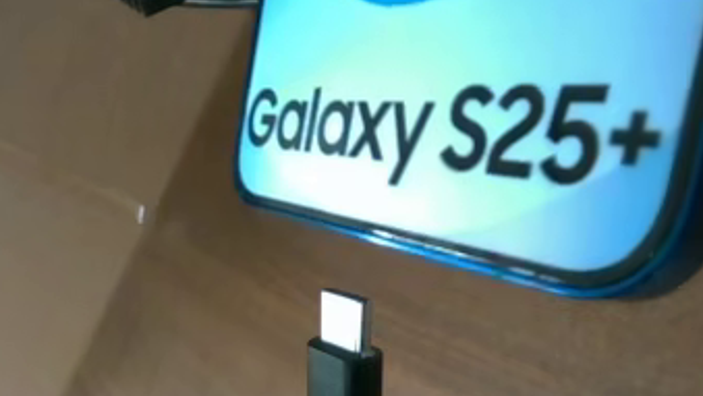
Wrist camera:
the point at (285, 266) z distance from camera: 60 centimetres.
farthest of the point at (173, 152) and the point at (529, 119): The point at (173, 152).
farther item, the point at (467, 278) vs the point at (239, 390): The point at (239, 390).
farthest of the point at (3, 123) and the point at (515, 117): The point at (3, 123).
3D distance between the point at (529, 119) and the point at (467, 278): 38 centimetres.
